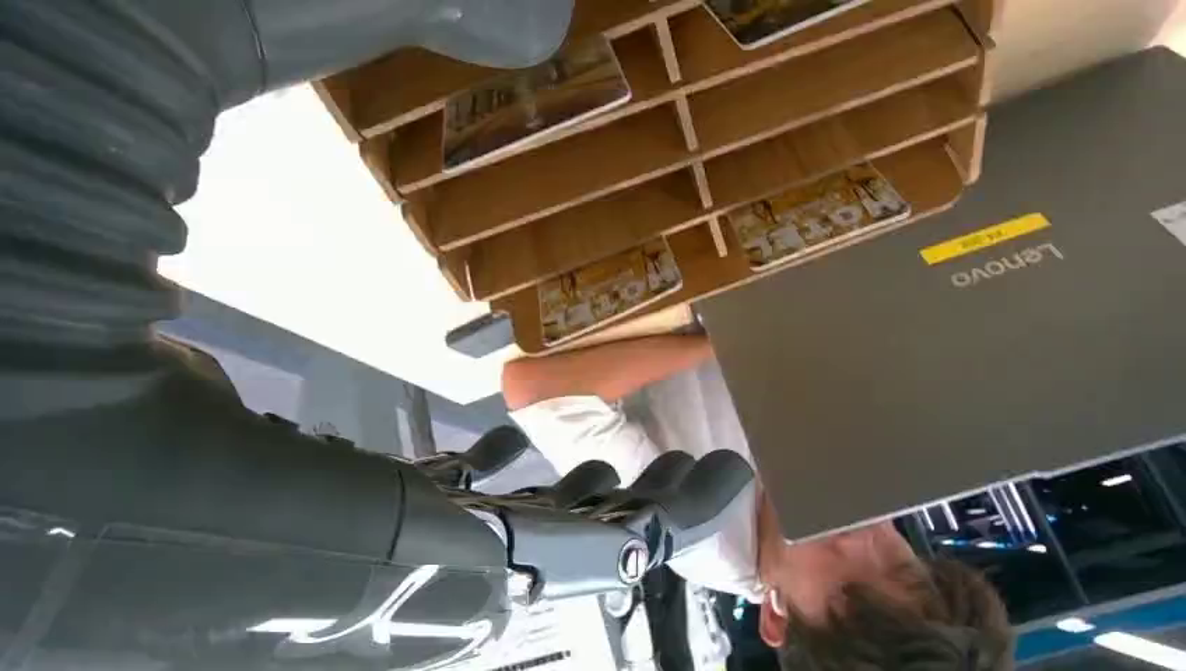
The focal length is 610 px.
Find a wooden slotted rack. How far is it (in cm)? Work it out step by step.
Pixel: (739, 125)
Endpoints: (407, 222), (992, 27)
Size in pixels = sqrt((992 - 407)^2 + (222 - 27)^2) = 617 px
Real size ≈ 20.5 cm
Distance = focal length * real size / size in pixels = 610 * 20.5 / 617 = 20.3 cm
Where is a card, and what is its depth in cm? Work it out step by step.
Pixel: (611, 287)
Endpoints: (541, 316), (675, 264)
Size in pixels = sqrt((675 - 541)^2 + (316 - 264)^2) = 144 px
Real size ≈ 5.4 cm
Distance = focal length * real size / size in pixels = 610 * 5.4 / 144 = 22.9 cm
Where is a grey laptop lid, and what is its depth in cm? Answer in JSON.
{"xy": [978, 369], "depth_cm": 32.6}
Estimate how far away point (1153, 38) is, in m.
0.393
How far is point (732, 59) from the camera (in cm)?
18.9
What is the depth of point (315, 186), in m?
0.336
